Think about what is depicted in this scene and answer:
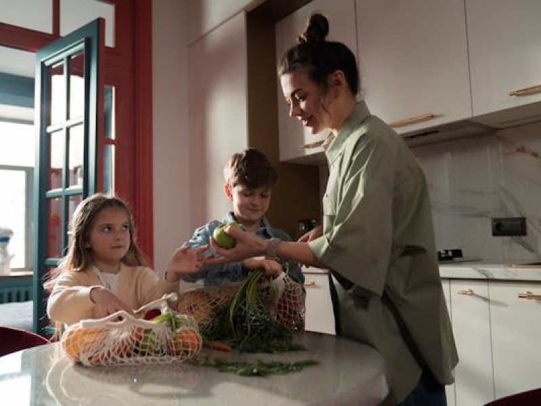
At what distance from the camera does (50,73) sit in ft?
9.80

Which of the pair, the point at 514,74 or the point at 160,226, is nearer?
the point at 514,74

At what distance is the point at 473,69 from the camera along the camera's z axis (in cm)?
215

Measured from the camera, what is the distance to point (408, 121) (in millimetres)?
2369

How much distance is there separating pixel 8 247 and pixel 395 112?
210 inches

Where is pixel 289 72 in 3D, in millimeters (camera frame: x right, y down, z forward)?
(42, -294, 1134)

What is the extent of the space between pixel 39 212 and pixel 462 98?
7.64ft

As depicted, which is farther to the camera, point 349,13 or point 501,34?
point 349,13

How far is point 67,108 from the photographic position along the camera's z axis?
2.84 metres

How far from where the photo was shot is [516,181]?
2336 mm

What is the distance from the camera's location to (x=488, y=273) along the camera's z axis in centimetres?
189

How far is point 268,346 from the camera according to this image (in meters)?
0.86

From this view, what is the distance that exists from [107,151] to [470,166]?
219cm

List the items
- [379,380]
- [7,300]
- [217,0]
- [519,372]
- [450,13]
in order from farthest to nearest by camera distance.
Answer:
[7,300] > [217,0] > [450,13] > [519,372] > [379,380]

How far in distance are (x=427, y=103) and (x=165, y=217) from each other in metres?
1.88

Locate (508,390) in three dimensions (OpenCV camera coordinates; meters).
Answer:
(0.86, 0.68, 1.83)

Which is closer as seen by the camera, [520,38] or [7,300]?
[520,38]

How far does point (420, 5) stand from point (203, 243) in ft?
5.59

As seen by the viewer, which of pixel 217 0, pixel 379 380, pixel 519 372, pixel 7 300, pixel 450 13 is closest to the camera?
pixel 379 380

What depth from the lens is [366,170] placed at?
94cm

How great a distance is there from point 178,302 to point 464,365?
1406 millimetres

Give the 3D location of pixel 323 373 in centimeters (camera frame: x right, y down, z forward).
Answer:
(7, 24, 70)

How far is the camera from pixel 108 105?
3328 mm
